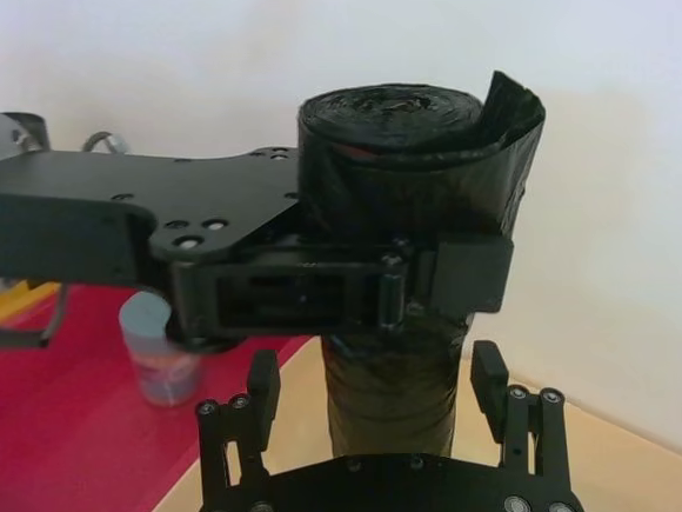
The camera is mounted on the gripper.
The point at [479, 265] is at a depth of 10.8 centimetres.
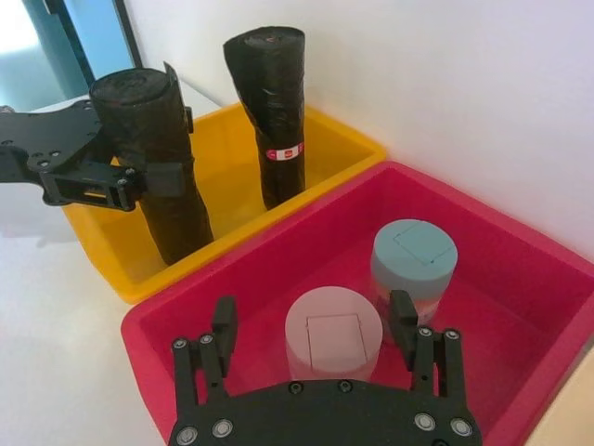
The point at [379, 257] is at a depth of 21.6 centimetres.
